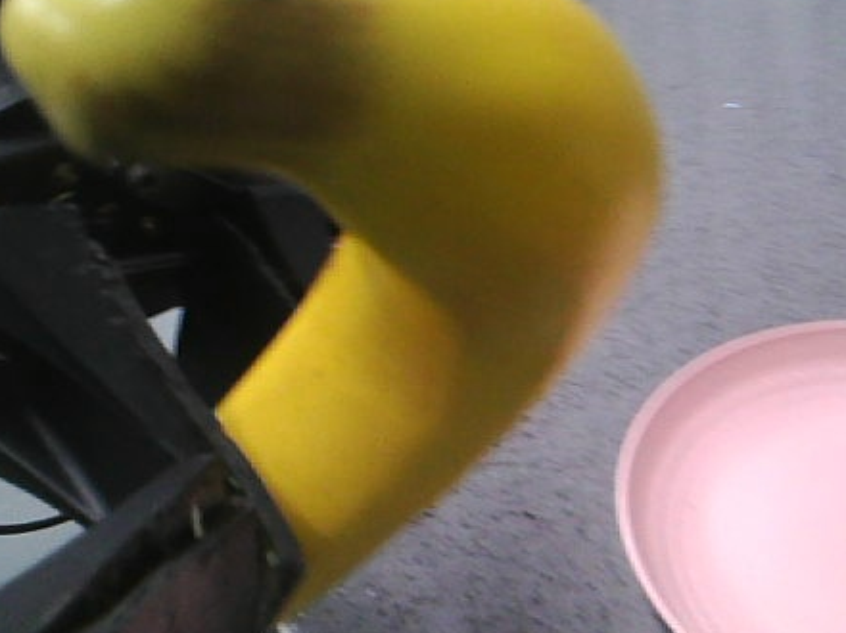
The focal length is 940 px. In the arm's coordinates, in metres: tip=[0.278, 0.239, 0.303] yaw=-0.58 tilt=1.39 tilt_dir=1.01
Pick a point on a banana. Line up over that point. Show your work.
Banana: pixel (447, 96)
Spot straight below the gripper: (561, 515)
Offset right in the picture: about -0.006 m
Offset up in the picture: about 0.002 m
Picture right, in the arm's axes = (cos(yaw), sin(yaw)) = (cos(-0.58), sin(-0.58)) = (0.836, -0.548)
Picture up, in the arm's axes = (-sin(yaw), cos(yaw)) = (0.548, 0.836)
Move = offset right * picture right + offset up * picture up = -0.006 * (0.836, -0.548) + 0.002 * (0.548, 0.836) = (-0.004, 0.005) m
New position = tip + move = (0.278, 0.239) + (-0.004, 0.005) = (0.274, 0.244) m
Distance to move = sqrt((-0.004)^2 + 0.005^2) = 0.006 m
Lined up before moving (within 0.02 m)? 0.006 < 0.02, so yes
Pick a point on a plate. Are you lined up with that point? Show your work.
Plate: pixel (749, 455)
Spot straight below the gripper: (561, 515)
Offset right in the picture: about 0.064 m
Offset up in the picture: about 0.208 m
Picture right, in the arm's axes = (cos(yaw), sin(yaw)) = (cos(-0.58), sin(-0.58)) = (0.836, -0.548)
Picture up, in the arm's axes = (-sin(yaw), cos(yaw)) = (0.548, 0.836)
Move = offset right * picture right + offset up * picture up = 0.064 * (0.836, -0.548) + 0.208 * (0.548, 0.836) = (0.167, 0.139) m
New position = tip + move = (0.278, 0.239) + (0.167, 0.139) = (0.445, 0.378) m
Distance to move = sqrt(0.167^2 + 0.139^2) = 0.217 m
Lined up (within 0.02 m)? 0.217 >= 0.02, so no
